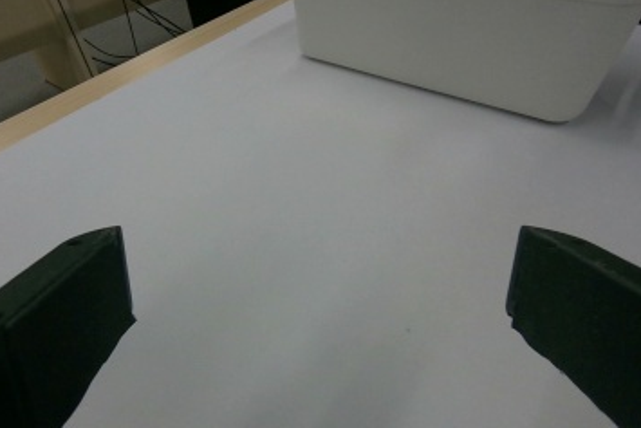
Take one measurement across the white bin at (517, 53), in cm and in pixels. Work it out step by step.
Real size ~ 24.9 cm
Edge pixels: (311, 57), (616, 57)
Apparent size = 616 - 311 = 305 px
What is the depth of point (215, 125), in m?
0.34
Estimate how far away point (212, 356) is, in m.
0.20
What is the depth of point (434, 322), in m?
0.20
